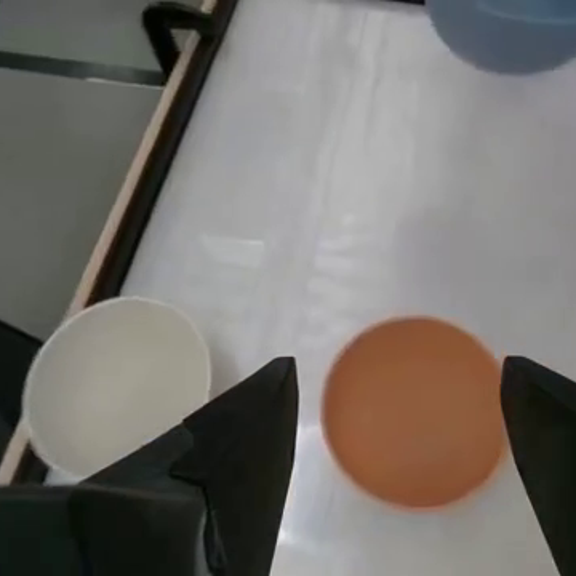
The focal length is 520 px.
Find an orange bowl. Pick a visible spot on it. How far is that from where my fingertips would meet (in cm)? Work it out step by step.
Where the fingertips would meet: pixel (400, 383), depth ≈ 11.0 cm
Orange bowl: pixel (413, 407), depth ≈ 47.3 cm
Ahead = object depth - fingertip depth = 47.3 - 11.0 = 36.3 cm
Right of the fingertips ≈ 4.6 cm
Down from the fingertips ≈ 8.6 cm
Straight-line distance = √(ahead² + right² + down²) = √(36.3² + 4.6² + 8.6²) = 37.6 cm
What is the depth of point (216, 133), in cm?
60.2
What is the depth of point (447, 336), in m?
0.476
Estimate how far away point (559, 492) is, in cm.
8.2
